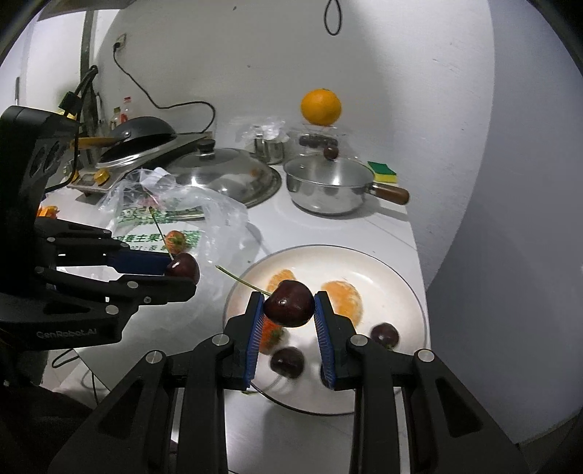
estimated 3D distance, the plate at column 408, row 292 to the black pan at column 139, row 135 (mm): 747
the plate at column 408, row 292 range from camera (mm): 203
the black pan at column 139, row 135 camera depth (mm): 514
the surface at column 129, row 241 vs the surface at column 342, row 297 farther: surface at column 129, row 241
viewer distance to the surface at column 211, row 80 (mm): 586
